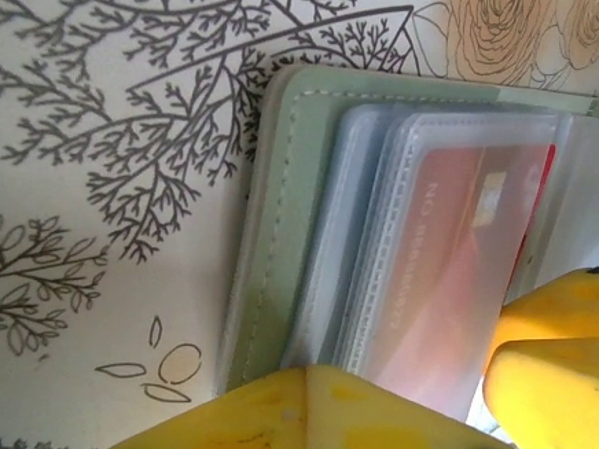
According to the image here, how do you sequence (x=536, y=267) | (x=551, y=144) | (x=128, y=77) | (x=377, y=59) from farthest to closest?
(x=536, y=267), (x=551, y=144), (x=377, y=59), (x=128, y=77)

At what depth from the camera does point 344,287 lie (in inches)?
3.50

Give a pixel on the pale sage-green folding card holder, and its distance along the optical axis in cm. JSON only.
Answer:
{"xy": [265, 240], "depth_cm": 7.9}

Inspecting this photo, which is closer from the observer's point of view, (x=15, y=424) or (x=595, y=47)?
(x=15, y=424)

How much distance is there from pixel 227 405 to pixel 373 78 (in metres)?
0.053

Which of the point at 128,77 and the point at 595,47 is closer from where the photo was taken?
the point at 128,77

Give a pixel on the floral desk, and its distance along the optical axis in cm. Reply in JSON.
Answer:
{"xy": [18, 323], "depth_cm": 6.4}

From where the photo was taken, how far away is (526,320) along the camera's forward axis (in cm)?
12.5

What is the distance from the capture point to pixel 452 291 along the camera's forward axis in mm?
107

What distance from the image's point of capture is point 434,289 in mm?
101

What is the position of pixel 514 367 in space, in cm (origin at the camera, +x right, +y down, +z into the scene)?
(4.3, 2.9, 10.9)

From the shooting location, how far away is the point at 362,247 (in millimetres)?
87

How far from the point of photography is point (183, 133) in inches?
2.69

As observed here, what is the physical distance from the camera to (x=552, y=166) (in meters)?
0.125

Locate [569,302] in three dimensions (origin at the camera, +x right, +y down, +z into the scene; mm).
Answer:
(64, 18, 127)

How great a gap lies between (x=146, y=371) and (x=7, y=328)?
2.2cm

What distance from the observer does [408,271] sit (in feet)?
0.305

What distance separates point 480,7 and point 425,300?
56mm

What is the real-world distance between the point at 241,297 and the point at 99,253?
0.023m
